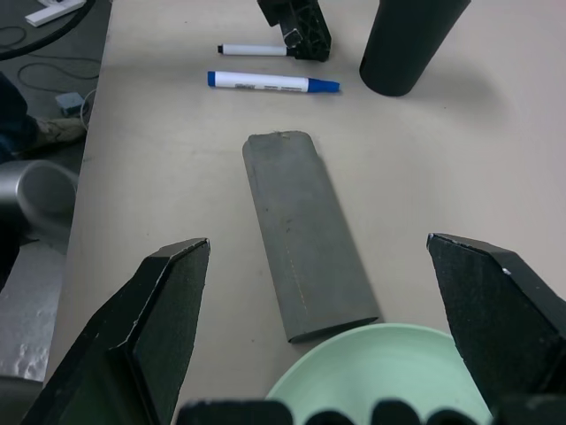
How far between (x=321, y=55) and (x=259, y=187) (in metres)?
0.17

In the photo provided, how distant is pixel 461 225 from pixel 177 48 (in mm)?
302

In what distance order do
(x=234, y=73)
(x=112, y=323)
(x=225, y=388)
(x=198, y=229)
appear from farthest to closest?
(x=234, y=73), (x=198, y=229), (x=225, y=388), (x=112, y=323)

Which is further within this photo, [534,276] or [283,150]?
[283,150]

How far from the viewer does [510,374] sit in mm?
70

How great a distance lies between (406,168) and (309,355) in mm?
175

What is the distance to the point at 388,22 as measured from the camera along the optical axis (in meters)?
0.28

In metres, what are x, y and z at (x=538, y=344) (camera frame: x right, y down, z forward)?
(0.047, 0.024, 0.063)

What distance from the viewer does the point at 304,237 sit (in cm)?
24.4

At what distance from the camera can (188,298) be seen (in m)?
0.09

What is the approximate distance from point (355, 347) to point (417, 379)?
0.144 ft

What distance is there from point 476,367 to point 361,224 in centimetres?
17.8

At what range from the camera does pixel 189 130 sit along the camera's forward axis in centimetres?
28.8

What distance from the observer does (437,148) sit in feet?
1.00

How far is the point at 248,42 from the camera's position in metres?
0.35

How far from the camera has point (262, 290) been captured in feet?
0.75

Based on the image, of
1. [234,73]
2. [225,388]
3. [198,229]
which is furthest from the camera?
[234,73]

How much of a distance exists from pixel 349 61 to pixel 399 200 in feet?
0.55

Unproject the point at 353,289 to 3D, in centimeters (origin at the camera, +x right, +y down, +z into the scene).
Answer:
(4.7, 4.8, 22.5)

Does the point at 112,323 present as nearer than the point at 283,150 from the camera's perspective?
Yes

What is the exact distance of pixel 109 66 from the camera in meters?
0.31

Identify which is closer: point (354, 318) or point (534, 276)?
point (534, 276)

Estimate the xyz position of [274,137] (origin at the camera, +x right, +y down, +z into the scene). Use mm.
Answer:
(-4, -62, 283)
